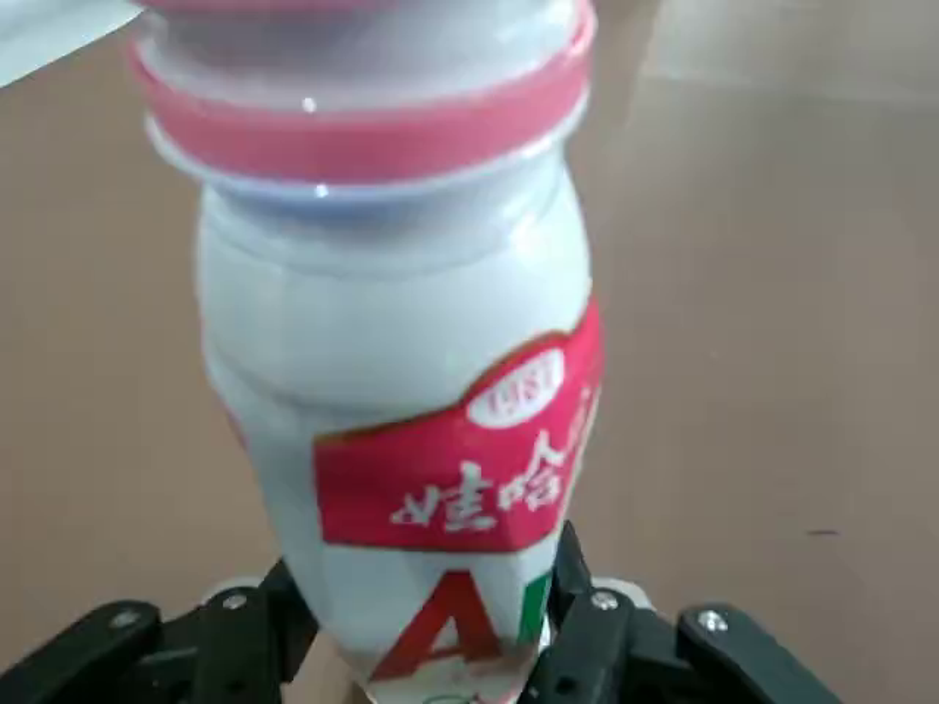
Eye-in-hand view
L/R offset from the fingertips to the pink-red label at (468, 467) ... 0.4 inches right.
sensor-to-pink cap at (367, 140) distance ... 1.8 inches.
